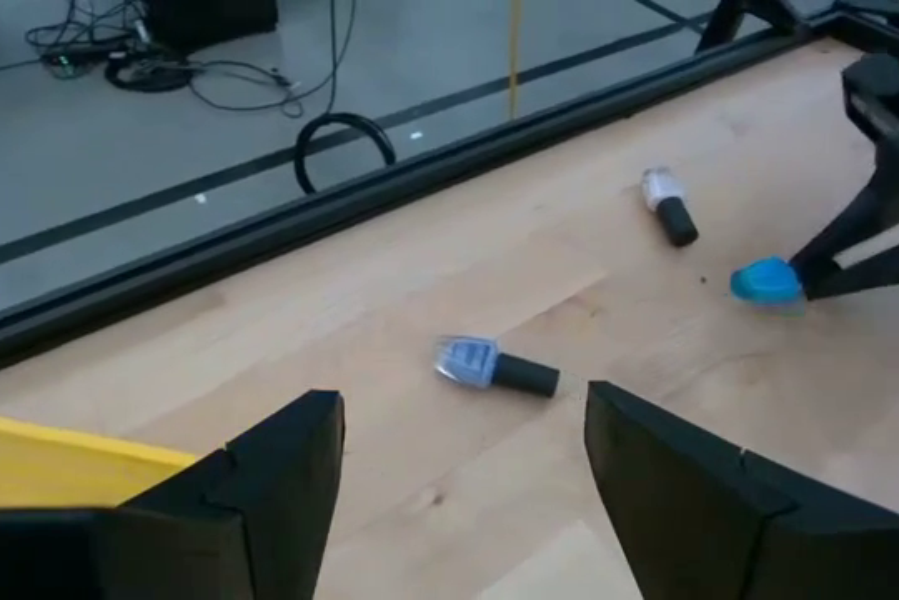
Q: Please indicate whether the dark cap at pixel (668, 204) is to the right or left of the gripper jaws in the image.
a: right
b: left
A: a: right
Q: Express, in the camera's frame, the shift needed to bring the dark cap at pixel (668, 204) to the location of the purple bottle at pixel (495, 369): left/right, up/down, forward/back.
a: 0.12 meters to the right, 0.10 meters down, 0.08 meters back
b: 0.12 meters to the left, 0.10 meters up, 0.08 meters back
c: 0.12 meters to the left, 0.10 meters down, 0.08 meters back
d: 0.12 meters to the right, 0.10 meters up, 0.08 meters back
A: c: 0.12 meters to the left, 0.10 meters down, 0.08 meters back
